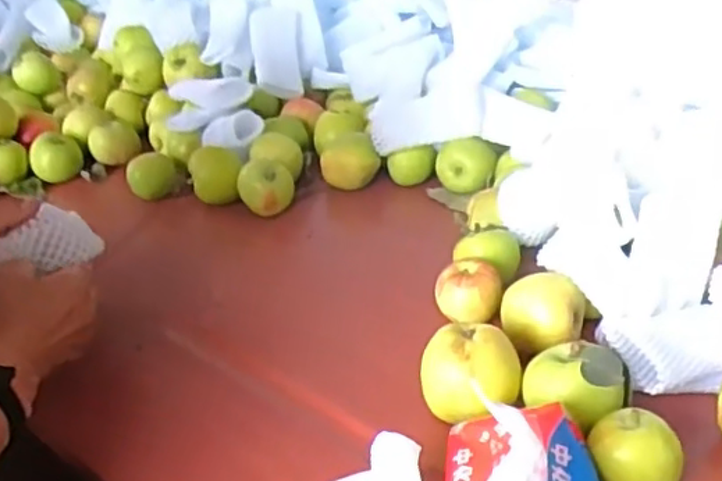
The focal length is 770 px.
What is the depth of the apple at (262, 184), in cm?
86.8
